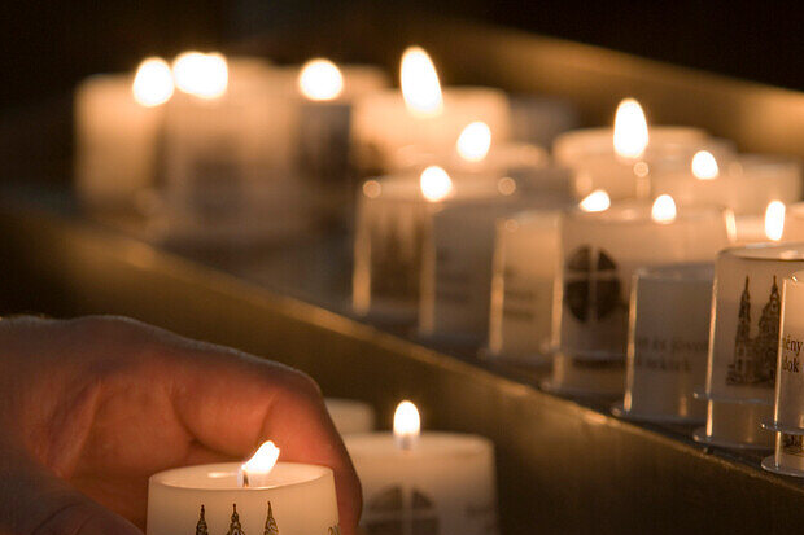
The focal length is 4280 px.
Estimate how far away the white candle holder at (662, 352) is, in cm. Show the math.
Opposite edges: (672, 264), (663, 423)
Actual span ≈ 5.0 cm
Span in the image = √((672 − 663)² + (423 − 264)²) = 159 px
Distance from the camera = focal length × actual span / span in the image = 4280 × 5.0 / 159 = 134.6 cm
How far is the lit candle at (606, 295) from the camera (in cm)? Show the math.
Opposite edges: (617, 204), (617, 397)
Actual span ≈ 6.3 cm
Span in the image = 397 − 204 = 193 px
Distance from the camera = focal length × actual span / span in the image = 4280 × 6.3 / 193 = 139.7 cm
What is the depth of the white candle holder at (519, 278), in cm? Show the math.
Opposite edges: (529, 211), (520, 363)
Actual span ≈ 5.2 cm
Span in the image = √((529 − 520)² + (363 − 211)²) = 152 px
Distance from the camera = focal length × actual span / span in the image = 4280 × 5.2 / 152 = 146.4 cm
